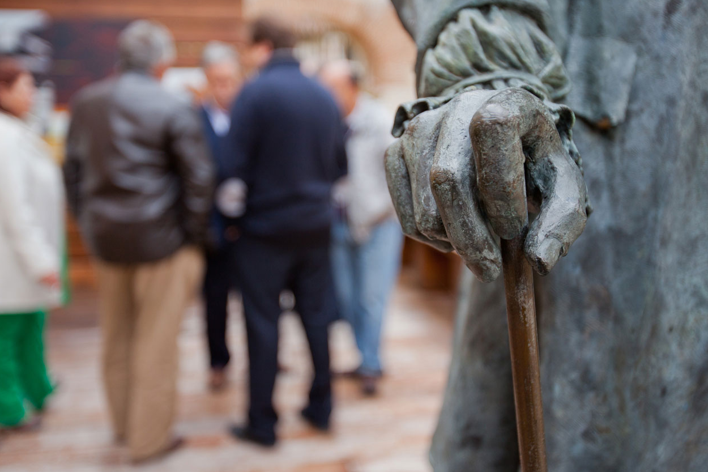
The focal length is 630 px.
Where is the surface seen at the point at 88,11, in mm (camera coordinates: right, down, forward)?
(-2765, -2332, 6410)

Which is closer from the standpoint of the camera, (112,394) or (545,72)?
(545,72)

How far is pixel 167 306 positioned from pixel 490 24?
2574 millimetres

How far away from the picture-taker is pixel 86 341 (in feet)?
16.5

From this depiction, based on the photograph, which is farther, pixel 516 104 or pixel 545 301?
pixel 545 301

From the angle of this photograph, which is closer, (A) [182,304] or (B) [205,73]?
(A) [182,304]

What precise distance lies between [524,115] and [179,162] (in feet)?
8.18

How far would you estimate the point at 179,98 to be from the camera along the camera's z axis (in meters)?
2.91

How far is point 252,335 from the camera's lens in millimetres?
3163

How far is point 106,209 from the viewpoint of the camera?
9.22 ft

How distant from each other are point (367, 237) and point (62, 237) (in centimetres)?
180

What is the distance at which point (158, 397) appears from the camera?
311cm

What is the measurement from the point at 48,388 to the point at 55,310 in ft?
7.93

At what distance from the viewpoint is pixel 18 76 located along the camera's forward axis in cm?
318

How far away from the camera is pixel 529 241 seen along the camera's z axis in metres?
0.66

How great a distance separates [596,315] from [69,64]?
21.9 feet

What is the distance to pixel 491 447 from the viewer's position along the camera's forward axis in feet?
3.48

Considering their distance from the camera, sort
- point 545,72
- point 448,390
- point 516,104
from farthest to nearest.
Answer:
1. point 448,390
2. point 545,72
3. point 516,104

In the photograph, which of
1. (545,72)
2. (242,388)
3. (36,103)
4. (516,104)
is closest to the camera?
(516,104)

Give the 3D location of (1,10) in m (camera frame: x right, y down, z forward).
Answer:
(-3.57, -2.29, 6.24)

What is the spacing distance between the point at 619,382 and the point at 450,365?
1.07 feet

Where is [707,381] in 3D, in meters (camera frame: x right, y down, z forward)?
(0.49, 0.20, 0.89)

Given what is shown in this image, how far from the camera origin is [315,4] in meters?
13.9
